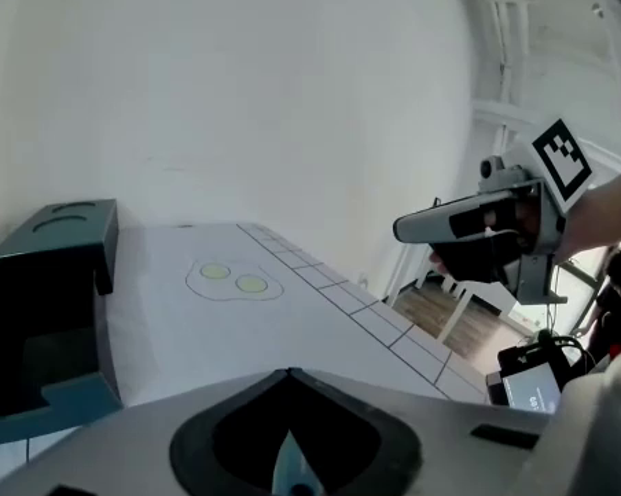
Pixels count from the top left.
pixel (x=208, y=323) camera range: 193 mm.
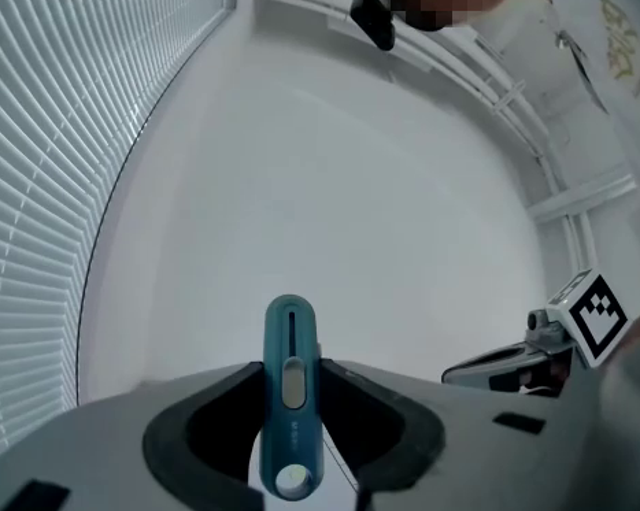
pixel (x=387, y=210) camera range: 887 mm.
